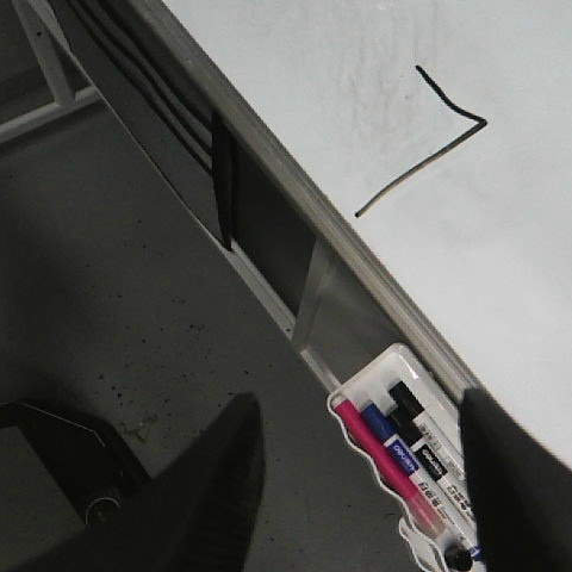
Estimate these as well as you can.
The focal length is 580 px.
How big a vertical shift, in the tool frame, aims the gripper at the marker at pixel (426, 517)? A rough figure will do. down 27cm
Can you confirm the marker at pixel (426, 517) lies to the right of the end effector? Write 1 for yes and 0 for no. 1
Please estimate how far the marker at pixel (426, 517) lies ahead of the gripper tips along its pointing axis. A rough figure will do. approximately 26cm
